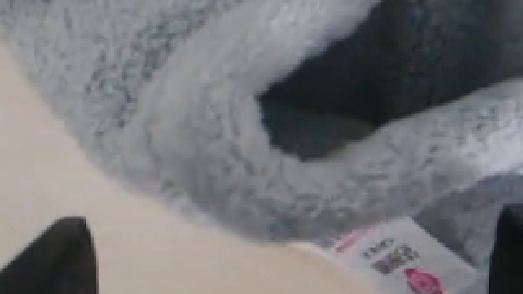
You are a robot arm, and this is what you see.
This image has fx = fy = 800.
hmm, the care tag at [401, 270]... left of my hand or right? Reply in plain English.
Right for the care tag at [401, 270].
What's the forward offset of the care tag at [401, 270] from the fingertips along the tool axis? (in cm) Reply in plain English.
I'd say 5.4 centimeters.
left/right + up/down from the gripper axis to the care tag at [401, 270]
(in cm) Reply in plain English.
It's 2.6 centimeters to the right and 3.8 centimeters down.
